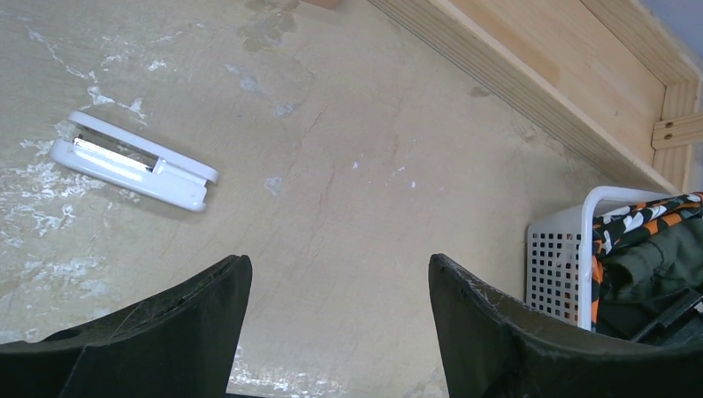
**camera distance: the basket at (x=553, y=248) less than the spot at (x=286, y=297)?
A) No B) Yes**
A) No

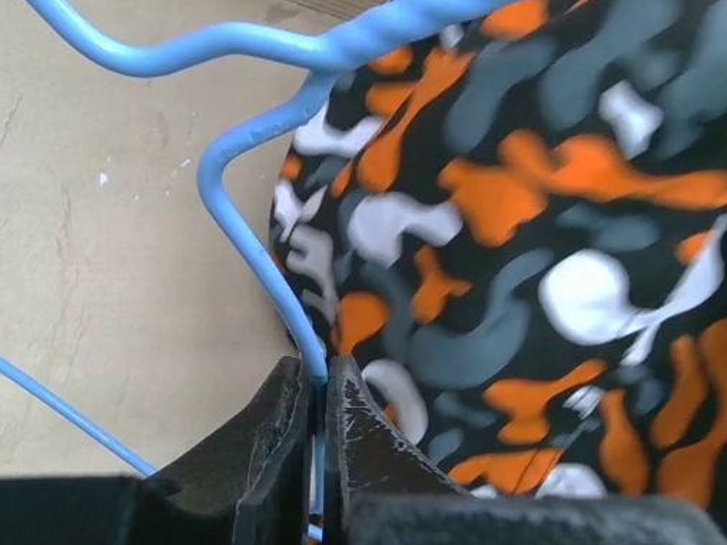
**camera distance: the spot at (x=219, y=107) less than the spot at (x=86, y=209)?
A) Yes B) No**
B) No

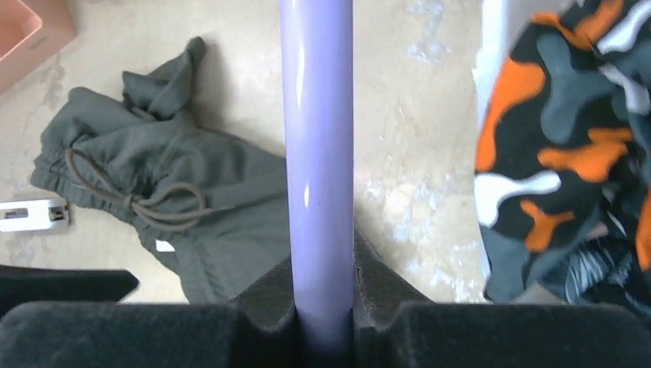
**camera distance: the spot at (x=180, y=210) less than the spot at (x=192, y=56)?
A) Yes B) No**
A) Yes

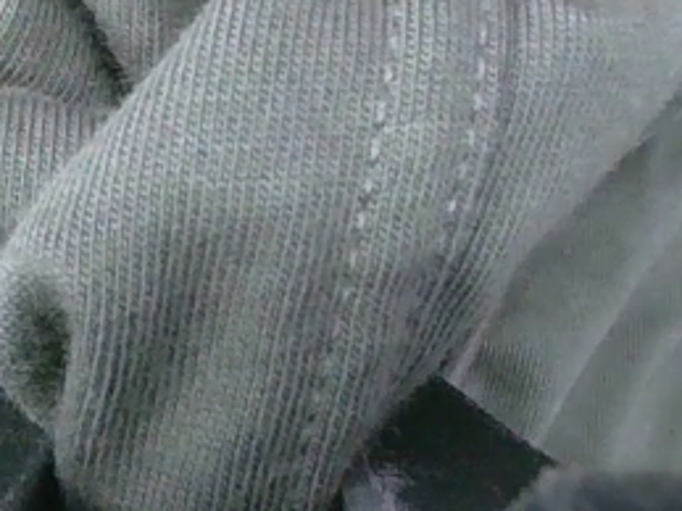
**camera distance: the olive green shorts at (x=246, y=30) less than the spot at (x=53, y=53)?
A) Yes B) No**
A) Yes

